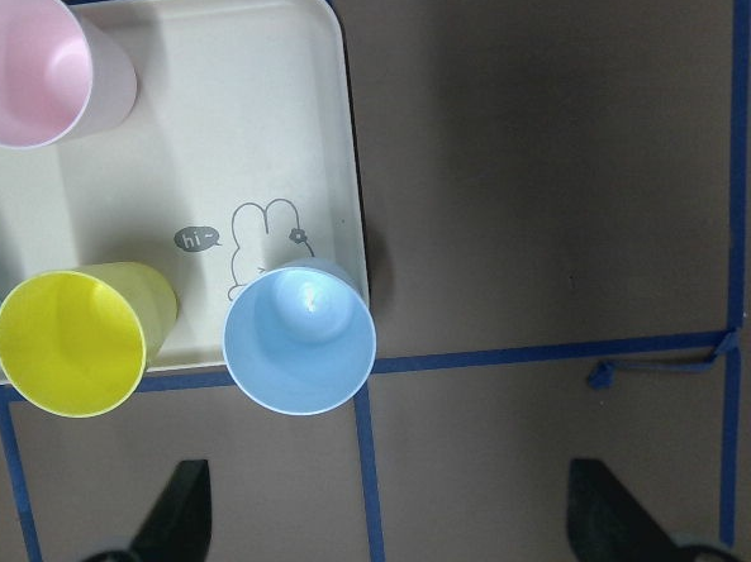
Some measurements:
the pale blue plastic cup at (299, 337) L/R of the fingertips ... left
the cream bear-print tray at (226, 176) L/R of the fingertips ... left
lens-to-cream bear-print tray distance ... 35 cm
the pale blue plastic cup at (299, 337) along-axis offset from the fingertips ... 20 cm
